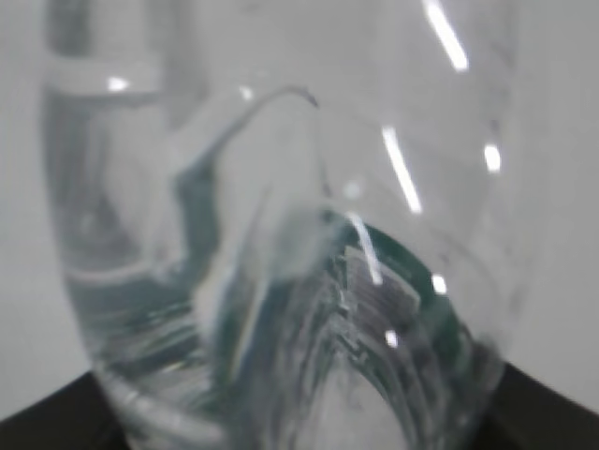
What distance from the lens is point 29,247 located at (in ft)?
0.775

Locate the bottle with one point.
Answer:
(282, 244)

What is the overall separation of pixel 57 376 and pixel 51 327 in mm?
28

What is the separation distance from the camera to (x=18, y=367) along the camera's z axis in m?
0.227

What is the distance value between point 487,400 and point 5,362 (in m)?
0.228

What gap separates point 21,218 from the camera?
0.764ft

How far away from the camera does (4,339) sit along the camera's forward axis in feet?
0.718

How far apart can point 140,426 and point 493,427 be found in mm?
52

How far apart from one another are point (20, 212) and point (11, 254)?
0.021 m

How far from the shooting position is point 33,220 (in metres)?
0.241

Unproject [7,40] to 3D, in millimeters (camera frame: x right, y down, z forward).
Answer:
(-145, -83, 228)

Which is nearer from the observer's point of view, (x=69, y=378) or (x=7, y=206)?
(x=7, y=206)

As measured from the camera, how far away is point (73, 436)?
0.061 meters

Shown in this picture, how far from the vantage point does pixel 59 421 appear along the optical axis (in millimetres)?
65

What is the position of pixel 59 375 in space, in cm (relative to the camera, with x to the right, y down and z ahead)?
(-13.4, 9.2, 25.6)

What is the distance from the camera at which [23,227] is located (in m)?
0.233
